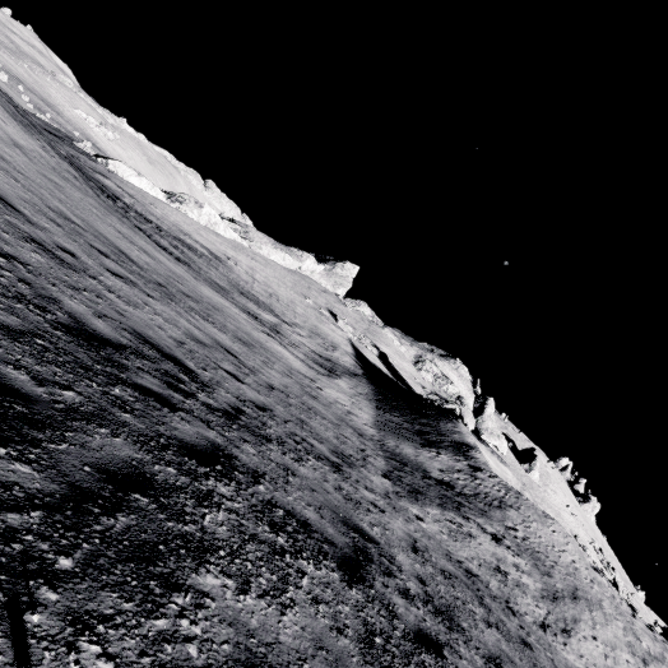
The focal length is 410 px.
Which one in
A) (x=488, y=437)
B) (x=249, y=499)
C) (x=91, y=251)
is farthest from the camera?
(x=488, y=437)

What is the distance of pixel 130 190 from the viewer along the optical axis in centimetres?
2514

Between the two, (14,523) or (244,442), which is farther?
(244,442)

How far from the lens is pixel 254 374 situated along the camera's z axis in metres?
10.7

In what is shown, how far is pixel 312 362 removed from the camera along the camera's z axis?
71.7 ft

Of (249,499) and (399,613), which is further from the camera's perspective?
(399,613)

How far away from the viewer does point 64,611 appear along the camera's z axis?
1.60 metres

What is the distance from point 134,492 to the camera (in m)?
2.67

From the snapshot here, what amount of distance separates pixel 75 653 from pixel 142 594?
0.49 metres

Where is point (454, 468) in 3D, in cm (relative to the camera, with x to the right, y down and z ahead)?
(530, 598, 1843)

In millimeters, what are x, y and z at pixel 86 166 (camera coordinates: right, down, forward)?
(-13542, -9124, 21505)

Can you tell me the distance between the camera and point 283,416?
918 centimetres

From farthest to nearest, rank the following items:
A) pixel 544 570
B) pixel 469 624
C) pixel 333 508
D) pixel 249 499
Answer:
pixel 544 570 > pixel 469 624 > pixel 333 508 > pixel 249 499

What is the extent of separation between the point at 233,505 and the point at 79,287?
433 cm

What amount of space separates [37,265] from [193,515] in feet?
14.7

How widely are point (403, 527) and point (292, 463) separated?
149 inches

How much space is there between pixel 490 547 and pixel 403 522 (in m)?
5.56

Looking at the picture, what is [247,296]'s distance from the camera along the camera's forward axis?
24.7m

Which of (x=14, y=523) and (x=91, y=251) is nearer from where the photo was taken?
(x=14, y=523)

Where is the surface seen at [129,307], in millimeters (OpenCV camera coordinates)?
(-3625, -457, 7000)

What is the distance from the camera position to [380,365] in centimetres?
3841

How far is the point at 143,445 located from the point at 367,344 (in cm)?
3748

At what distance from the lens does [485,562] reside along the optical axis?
467 inches
